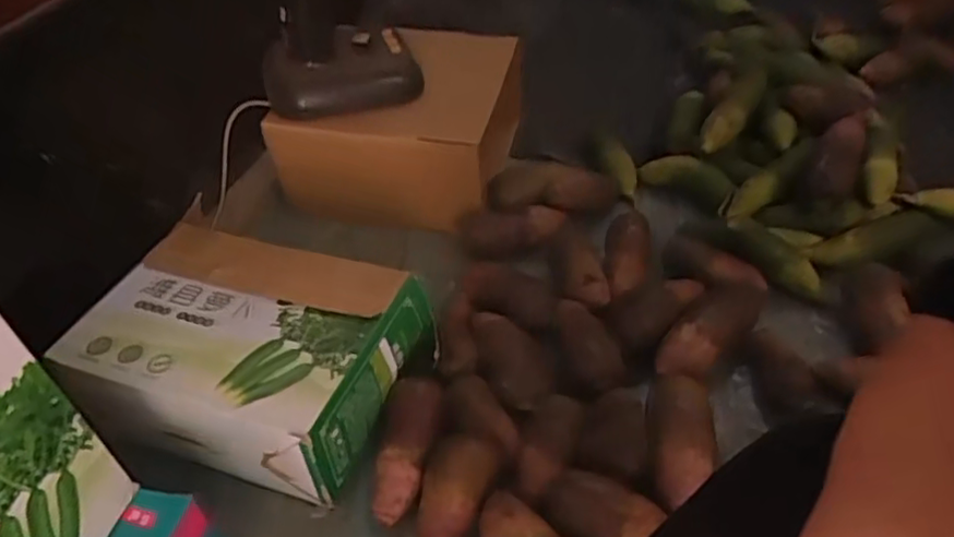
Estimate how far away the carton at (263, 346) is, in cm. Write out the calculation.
Opposite edges: (71, 327), (370, 433)
Physical size ≈ 39.7 cm
Size in the image = √((370 − 71)² + (433 − 327)²) = 317 px
Focal length ≈ 700 px
Depth = focal length × physical size ÷ size in the image = 700 × 39.7 ÷ 317 = 87.7 cm
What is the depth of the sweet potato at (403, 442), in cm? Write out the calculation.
Opposite edges: (420, 377), (392, 525)
Physical size ≈ 17.5 cm
Size in the image = √((420 − 392)² + (525 − 377)²) = 151 px
Depth = focal length × physical size ÷ size in the image = 700 × 17.5 ÷ 151 = 81.1 cm
